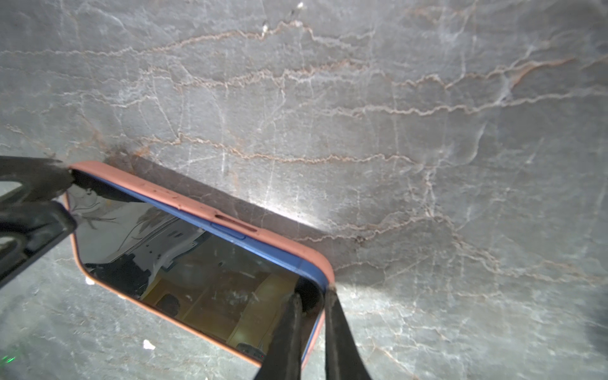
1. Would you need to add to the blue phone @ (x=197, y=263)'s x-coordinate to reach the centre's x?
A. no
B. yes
B
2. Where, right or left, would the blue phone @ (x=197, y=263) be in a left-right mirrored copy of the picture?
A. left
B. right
B
